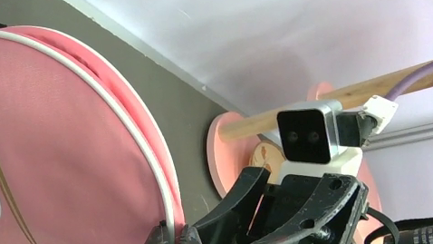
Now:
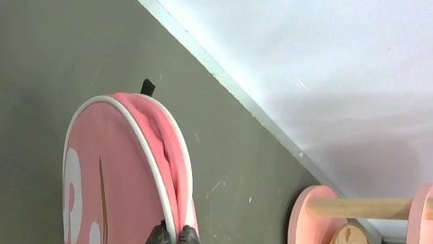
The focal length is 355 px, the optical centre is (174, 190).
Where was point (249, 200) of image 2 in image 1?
hidden
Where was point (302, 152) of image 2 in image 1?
[204, 86]
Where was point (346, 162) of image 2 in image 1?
[246, 85]
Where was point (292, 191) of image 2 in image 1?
[203, 124]
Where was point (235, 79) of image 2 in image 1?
[118, 21]
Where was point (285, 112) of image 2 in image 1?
[177, 47]
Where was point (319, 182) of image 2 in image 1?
[226, 110]
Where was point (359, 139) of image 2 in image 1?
[251, 58]
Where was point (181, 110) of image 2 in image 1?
hidden
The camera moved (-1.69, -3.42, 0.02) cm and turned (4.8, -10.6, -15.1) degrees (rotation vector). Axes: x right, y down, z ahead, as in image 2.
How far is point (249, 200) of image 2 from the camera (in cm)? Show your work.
Same point in image 1: hidden, so can't triangulate
Depth by eye ≈ 52.1 cm
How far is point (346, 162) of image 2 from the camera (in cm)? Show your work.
Same point in image 1: (246, 85)
Lens distortion: small
With the camera's turn undone = (246, 85) rotated by (-4.8, 10.6, 15.1) degrees = (338, 143)
Shift in y = 143 − 162 = -19 px
Pixels from centre = 143 − 190 = -47 px
Depth = (focal length × move down − pixels from centre × move ahead) ÷ shift = (355 × (-3.42) − (-47) × 0.02) ÷ (-19) = (-1214.1 − (-0.94)) ÷ (-19) = -1213.16 ÷ (-19) = 63.9 cm
